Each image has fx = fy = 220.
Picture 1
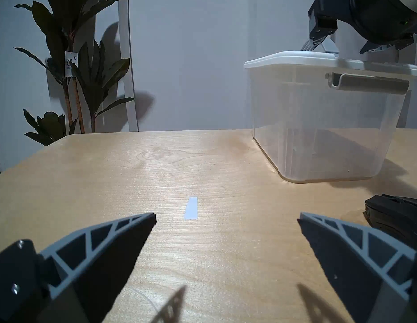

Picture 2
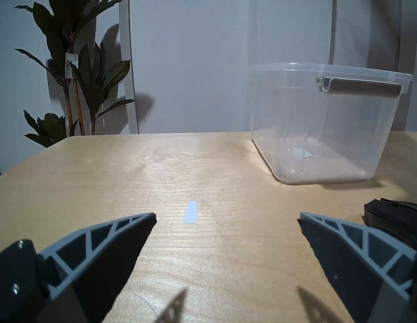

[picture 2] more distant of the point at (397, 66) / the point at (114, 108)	The point at (397, 66).
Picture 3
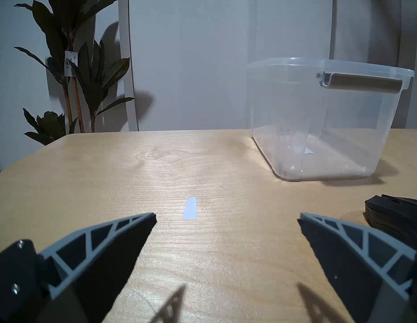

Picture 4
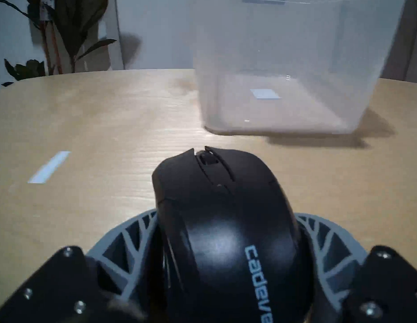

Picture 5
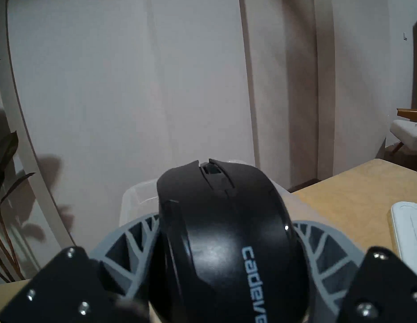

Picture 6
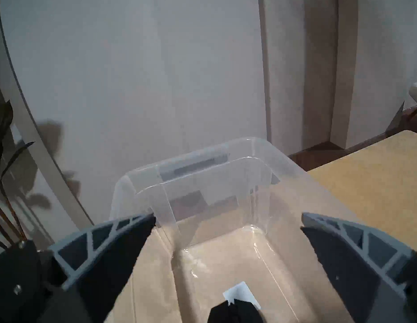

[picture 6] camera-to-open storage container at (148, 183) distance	29cm.
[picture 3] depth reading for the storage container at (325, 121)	26cm.
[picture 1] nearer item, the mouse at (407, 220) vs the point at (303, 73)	The mouse at (407, 220).
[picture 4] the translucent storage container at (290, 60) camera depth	16cm.
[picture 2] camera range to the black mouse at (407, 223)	15cm.
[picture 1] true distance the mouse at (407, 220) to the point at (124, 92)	143cm.
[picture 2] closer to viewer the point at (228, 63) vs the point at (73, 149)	The point at (73, 149).
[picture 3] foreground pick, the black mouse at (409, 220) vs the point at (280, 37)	The black mouse at (409, 220).
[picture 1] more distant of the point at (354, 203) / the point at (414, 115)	The point at (414, 115).
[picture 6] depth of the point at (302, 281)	26cm.
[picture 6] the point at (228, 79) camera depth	116cm.
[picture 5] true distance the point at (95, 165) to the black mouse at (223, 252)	142cm.
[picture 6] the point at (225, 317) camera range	23cm.
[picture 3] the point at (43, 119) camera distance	105cm.
